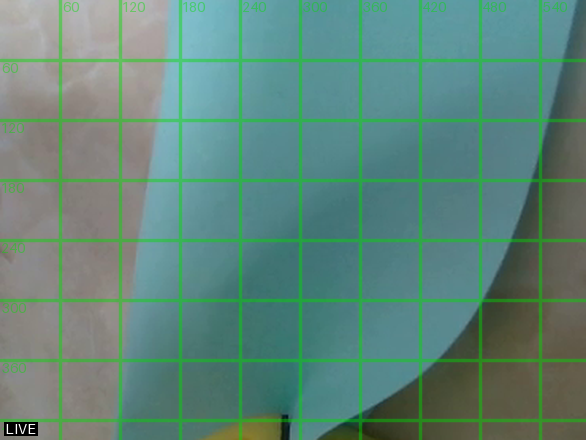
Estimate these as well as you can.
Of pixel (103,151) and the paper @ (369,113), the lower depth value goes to the paper @ (369,113).
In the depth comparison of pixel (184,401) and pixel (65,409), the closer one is pixel (184,401).
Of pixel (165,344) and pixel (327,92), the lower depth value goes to pixel (327,92).
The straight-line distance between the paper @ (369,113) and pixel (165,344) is 5.4 centimetres.
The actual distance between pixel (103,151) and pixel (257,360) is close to 5.8 centimetres.
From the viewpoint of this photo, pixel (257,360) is 9.0 centimetres away.
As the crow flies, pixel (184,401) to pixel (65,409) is 6.3 centimetres.
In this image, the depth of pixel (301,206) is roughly 8.1 centimetres.
